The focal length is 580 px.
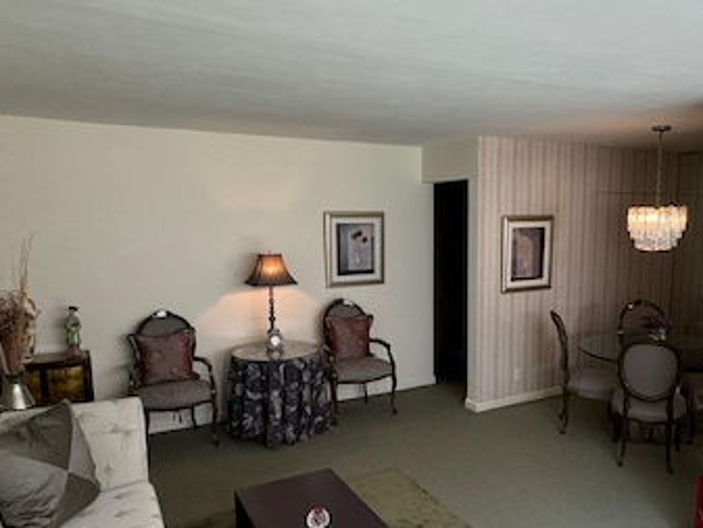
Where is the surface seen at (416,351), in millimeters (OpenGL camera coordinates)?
(682, -889, -5775)

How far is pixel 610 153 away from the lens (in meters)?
5.41

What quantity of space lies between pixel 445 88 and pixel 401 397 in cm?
332

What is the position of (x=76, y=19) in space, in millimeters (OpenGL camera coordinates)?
(-881, 799, -2181)

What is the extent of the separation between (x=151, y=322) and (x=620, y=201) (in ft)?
14.4

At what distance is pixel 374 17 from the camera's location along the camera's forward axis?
77.7 inches

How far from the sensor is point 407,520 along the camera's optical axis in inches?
127

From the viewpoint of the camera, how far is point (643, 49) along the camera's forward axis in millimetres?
2145

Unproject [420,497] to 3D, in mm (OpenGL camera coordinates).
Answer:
(441, -1447, -3496)

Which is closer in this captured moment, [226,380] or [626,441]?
[626,441]

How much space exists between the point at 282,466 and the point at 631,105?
3.27 meters

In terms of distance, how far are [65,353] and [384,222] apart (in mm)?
2747

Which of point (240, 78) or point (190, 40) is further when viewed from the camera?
point (240, 78)

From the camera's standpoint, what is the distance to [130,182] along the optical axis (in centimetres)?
477

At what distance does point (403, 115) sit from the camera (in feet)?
12.7

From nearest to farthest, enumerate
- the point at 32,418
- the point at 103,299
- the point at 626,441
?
the point at 32,418, the point at 626,441, the point at 103,299

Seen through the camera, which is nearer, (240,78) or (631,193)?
(240,78)

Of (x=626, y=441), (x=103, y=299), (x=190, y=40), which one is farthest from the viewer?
(x=103, y=299)

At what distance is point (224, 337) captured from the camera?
16.6 feet

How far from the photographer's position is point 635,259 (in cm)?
567

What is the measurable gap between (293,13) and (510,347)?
3.90 meters

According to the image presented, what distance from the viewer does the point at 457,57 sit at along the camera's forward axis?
2402mm

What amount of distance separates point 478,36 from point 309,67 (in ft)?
2.77
